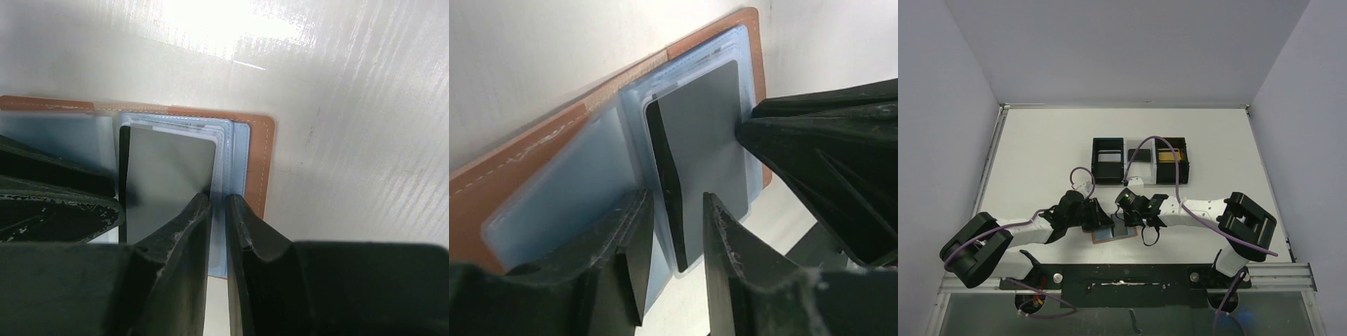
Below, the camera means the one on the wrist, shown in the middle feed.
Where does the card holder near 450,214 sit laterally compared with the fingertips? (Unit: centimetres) left: 5.9 cm
